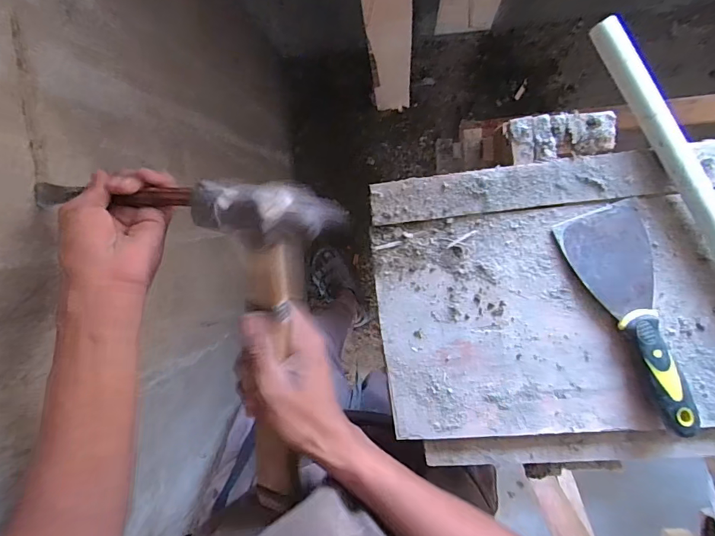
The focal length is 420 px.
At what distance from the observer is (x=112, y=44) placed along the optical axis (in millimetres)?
538

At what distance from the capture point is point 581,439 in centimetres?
38.8

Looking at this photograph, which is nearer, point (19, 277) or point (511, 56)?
point (19, 277)

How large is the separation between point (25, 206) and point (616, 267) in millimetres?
536

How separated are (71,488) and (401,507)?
0.24 meters

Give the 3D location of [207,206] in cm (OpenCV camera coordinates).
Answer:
(-11.1, -4.6, 31.4)

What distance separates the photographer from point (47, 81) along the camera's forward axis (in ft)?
1.40

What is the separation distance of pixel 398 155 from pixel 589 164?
105.3 centimetres

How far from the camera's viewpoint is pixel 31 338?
1.254ft

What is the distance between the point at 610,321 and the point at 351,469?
25.2cm

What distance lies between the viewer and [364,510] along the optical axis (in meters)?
0.34

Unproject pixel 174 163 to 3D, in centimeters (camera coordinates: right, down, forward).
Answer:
(-28.4, -16.1, 65.9)

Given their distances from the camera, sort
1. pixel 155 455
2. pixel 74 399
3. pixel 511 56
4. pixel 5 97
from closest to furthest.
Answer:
pixel 74 399 → pixel 5 97 → pixel 155 455 → pixel 511 56

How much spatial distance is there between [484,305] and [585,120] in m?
0.20

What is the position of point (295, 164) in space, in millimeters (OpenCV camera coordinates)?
(-202, -337, 1382)

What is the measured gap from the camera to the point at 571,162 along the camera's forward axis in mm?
361

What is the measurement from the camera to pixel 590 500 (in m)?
1.39

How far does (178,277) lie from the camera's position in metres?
0.64

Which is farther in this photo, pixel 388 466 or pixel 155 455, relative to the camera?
pixel 155 455

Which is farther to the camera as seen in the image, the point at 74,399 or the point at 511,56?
the point at 511,56

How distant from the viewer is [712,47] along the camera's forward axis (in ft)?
3.94

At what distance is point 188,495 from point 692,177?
73.8 centimetres

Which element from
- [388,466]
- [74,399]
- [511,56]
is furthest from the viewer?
[511,56]
